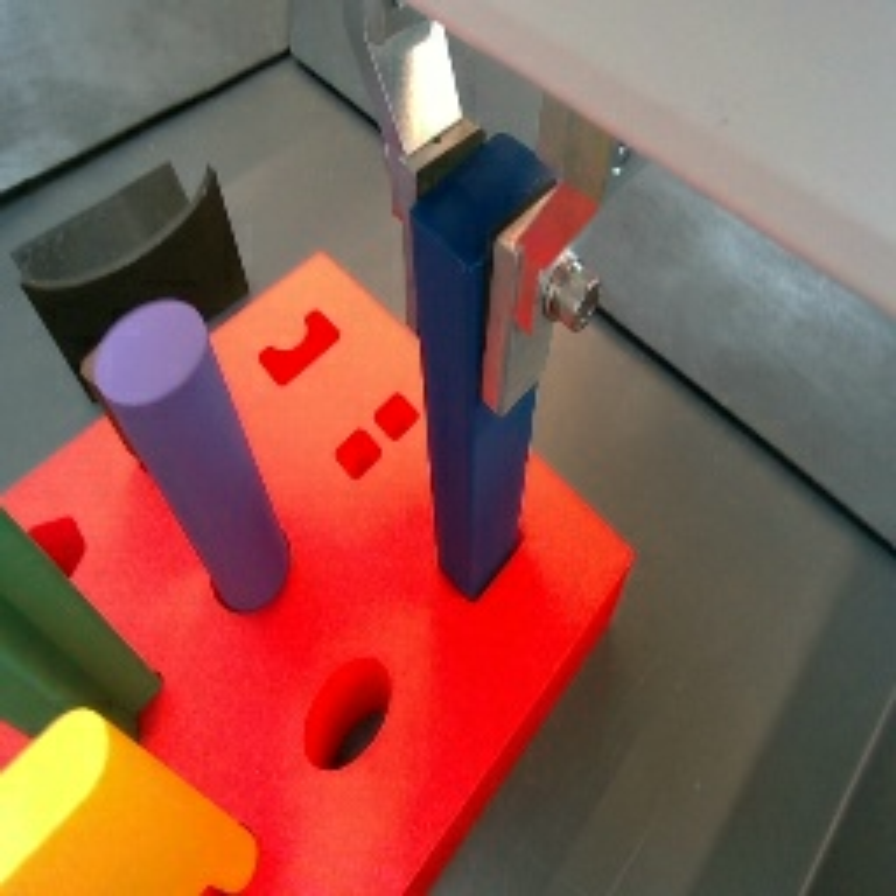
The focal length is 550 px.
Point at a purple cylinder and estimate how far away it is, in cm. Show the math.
Position in the image: (159, 379)
Edges: (153, 474), (244, 440)
Apparent size = √((244 - 153)² + (474 - 440)²) = 97 px
True size ≈ 3.0 cm
Distance = focal length · true size / apparent size = 550 · 3.0 / 97 = 17.0 cm
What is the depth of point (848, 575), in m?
0.278
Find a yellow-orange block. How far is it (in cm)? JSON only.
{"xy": [85, 810], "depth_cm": 10.6}
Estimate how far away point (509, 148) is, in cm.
13.1
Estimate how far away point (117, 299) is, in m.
0.338
